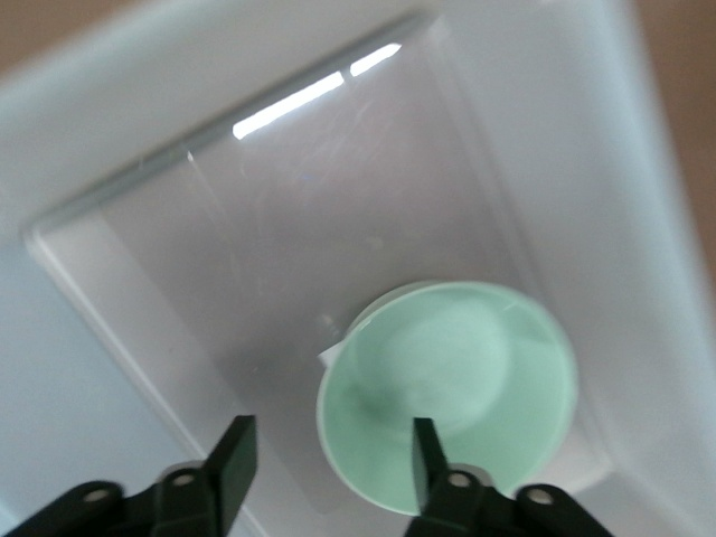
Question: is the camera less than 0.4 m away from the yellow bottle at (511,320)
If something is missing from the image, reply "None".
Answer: None

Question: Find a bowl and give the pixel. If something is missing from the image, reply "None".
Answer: (459,386)

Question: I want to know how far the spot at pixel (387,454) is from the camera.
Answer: roughly 0.236 m

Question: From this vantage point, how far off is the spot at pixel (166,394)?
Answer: roughly 0.233 m

